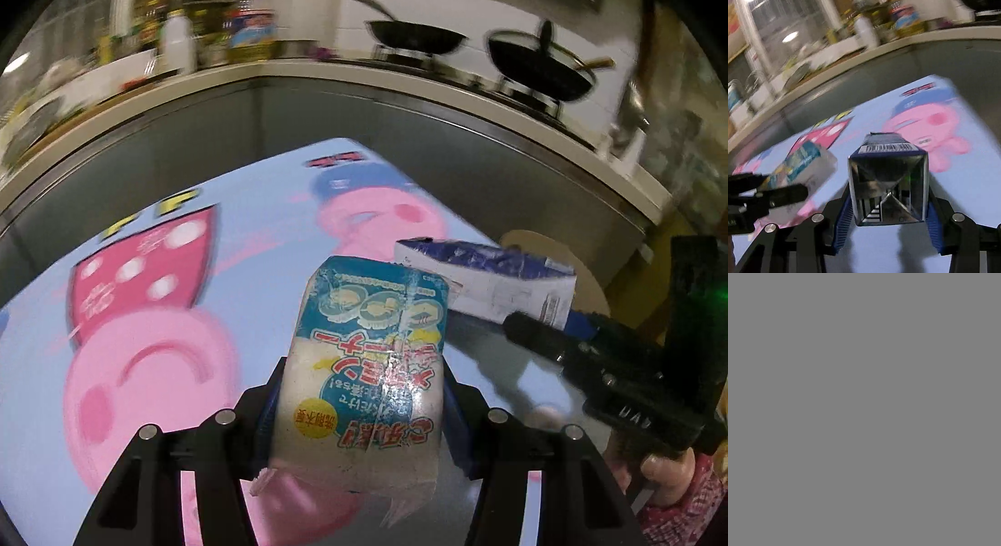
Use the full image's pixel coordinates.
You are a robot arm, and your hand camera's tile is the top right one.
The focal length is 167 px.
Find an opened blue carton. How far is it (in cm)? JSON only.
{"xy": [887, 182], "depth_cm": 9.1}
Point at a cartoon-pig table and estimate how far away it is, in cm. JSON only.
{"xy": [980, 185], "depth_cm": 15.0}
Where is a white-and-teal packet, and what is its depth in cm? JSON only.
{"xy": [805, 163], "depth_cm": 15.1}
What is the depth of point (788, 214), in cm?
15.6
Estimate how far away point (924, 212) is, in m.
0.092
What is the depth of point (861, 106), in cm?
44.5
